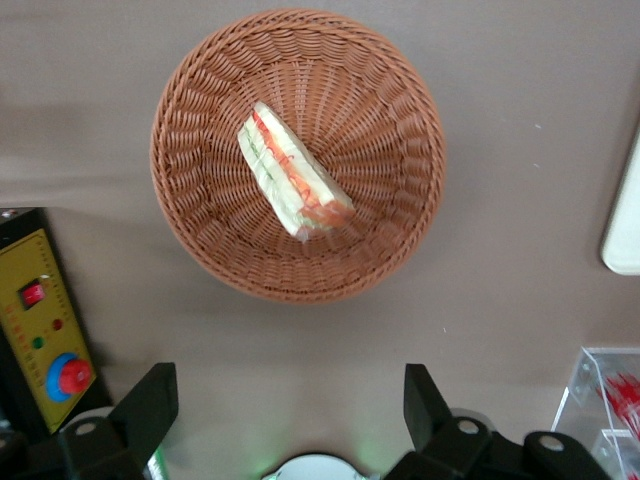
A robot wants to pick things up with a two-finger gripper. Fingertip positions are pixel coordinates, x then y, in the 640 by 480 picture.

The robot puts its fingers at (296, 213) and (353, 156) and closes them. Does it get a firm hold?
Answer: No

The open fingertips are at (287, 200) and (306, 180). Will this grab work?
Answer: No

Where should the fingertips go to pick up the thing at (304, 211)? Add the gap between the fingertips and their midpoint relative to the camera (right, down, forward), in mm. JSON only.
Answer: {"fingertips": [[270, 218], [325, 160]], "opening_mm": 73, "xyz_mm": [-23, -48, 344]}

